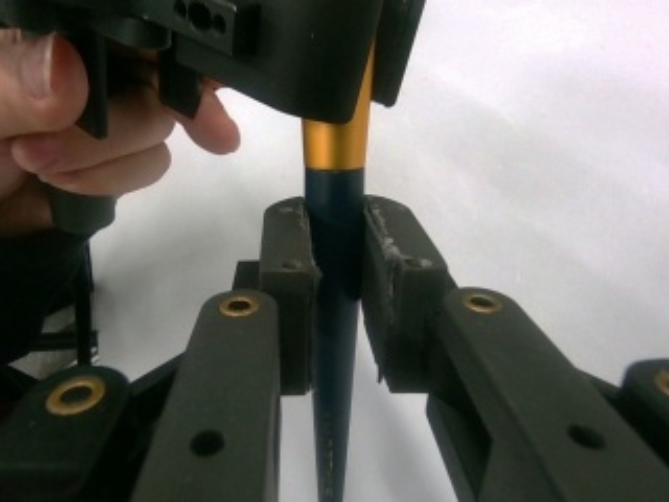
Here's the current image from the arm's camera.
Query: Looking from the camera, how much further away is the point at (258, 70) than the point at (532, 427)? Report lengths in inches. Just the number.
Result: 1.1
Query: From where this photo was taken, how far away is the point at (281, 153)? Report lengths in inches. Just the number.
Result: 12.2
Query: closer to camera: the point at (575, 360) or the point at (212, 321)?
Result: point at (212, 321)
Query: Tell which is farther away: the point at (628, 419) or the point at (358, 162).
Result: point at (358, 162)
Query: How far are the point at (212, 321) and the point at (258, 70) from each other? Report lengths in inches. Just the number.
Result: 1.7
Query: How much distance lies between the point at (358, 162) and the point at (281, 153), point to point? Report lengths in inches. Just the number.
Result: 9.2
